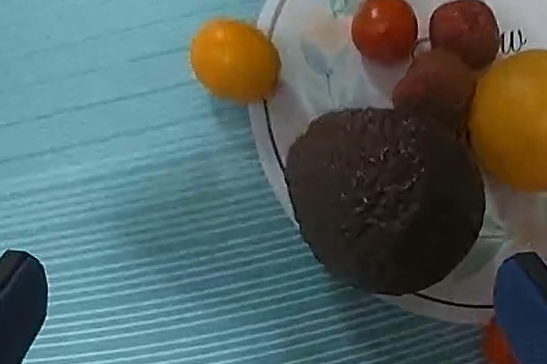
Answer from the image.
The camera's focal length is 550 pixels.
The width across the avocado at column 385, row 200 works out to 61 mm.
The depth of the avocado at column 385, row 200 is 151 mm.
